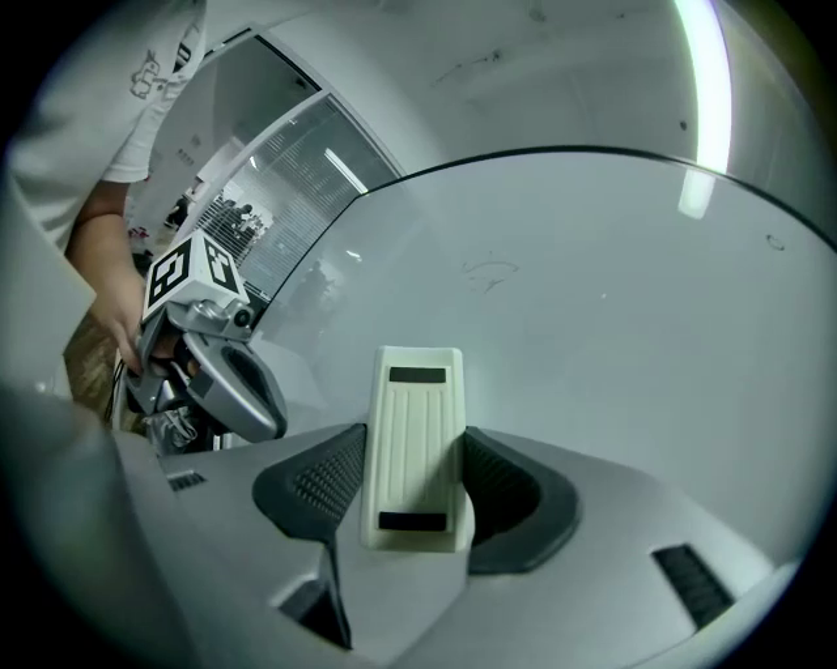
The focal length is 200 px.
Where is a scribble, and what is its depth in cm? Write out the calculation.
Location: (492, 272)
Opposite edges: (465, 279), (515, 273)
Span in the image = sqrt((515 - 465)^2 + (279 - 273)^2) = 50 px
True span: about 4.4 cm
Depth = focal length * true span / span in the image = 200 * 4.4 / 50 = 17.6 cm
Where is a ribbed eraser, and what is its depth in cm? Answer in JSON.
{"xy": [416, 430], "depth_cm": 10.7}
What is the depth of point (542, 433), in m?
0.094
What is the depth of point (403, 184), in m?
0.443
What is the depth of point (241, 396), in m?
0.101
